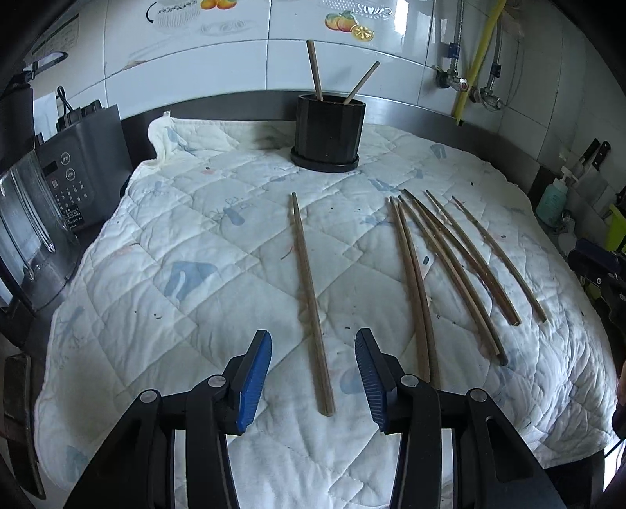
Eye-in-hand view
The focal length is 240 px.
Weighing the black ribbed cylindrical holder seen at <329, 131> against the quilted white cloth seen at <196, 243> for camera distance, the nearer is the quilted white cloth.
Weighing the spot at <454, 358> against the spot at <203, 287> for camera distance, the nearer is the spot at <454, 358>.
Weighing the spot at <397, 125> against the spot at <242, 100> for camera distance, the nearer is the spot at <242, 100>.
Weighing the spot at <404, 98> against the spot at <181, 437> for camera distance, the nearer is the spot at <181, 437>.
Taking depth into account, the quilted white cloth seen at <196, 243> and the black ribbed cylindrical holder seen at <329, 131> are 236 mm apart.
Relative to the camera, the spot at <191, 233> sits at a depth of 227 mm.
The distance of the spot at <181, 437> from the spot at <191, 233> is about 192 mm.
